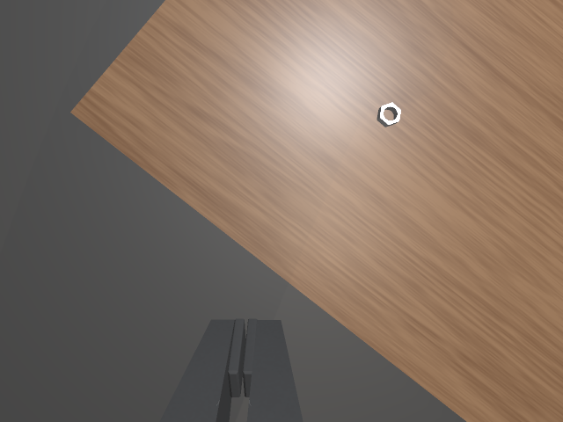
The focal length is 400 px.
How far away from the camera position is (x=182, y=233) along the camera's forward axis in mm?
187

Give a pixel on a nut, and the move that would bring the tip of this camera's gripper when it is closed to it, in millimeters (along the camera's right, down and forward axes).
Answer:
(394, 111), offset (64, -80, 87)

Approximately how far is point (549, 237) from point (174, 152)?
189mm

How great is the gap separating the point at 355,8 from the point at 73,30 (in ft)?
0.45

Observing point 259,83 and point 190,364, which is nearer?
point 190,364

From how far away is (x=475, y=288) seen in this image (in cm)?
19.4

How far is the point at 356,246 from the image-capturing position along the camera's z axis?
0.19 metres

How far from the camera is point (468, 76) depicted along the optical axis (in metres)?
0.20

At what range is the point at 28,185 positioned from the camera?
18.3 centimetres

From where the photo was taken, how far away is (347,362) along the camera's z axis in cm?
19.0

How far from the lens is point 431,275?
0.19 metres

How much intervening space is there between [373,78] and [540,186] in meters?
0.10

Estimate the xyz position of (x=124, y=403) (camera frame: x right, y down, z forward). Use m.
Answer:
(-0.072, 0.089, 0.183)

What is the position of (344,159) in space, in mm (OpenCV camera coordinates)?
(30, -25, 192)

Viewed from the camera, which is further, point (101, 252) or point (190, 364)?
point (101, 252)

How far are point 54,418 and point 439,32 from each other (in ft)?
0.85

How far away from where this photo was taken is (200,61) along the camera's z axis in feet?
0.62
